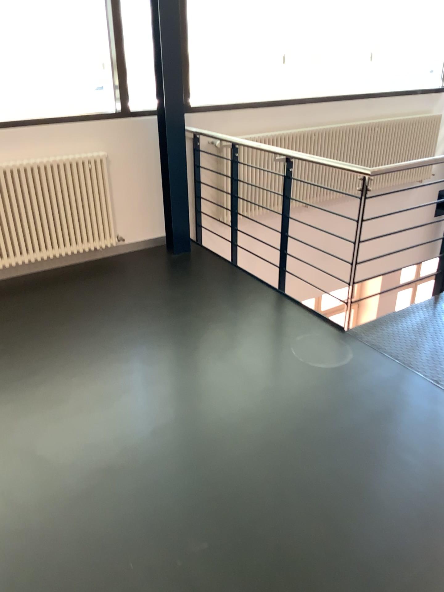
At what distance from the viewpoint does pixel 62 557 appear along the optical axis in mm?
1666

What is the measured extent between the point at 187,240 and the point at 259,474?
2.71 m

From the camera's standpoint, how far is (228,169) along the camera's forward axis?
378 cm

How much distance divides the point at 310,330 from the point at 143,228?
1908 mm

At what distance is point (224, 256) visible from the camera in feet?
13.5

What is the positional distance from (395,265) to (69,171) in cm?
243

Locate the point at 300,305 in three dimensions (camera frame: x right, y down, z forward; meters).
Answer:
(0.55, 0.11, 3.37)

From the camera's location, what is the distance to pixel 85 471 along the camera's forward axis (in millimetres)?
2020

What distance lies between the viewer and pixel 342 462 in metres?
2.05

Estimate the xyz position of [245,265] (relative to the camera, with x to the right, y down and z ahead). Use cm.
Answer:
(20, -19, 399)

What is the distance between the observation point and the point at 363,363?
272 cm

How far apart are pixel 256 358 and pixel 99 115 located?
2.23 m

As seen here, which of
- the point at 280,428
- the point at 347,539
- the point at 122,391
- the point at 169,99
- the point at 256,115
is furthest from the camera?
the point at 256,115

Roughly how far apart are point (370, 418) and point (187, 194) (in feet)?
8.94

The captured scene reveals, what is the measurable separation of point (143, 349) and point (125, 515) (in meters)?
1.13

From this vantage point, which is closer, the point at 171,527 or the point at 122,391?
the point at 171,527

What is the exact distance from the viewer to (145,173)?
410 cm

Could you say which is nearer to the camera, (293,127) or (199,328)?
(199,328)

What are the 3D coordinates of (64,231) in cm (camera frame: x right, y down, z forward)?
(-121, -45, 380)

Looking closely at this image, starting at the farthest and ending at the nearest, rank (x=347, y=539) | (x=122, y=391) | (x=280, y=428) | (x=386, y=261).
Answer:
(x=386, y=261), (x=122, y=391), (x=280, y=428), (x=347, y=539)

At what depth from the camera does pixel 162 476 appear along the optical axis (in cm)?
199

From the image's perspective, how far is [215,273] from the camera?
382 cm

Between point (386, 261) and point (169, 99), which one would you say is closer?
point (386, 261)
